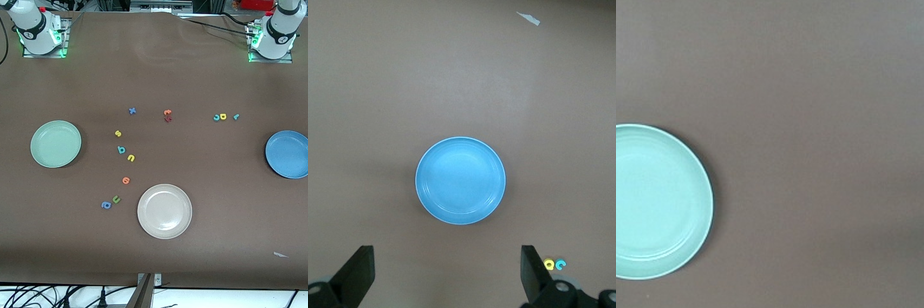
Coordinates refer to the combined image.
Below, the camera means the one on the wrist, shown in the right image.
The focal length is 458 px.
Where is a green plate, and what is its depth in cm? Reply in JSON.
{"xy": [633, 199], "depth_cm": 58.4}
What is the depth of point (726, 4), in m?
0.540
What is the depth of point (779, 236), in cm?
59.2
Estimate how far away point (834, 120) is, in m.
0.563
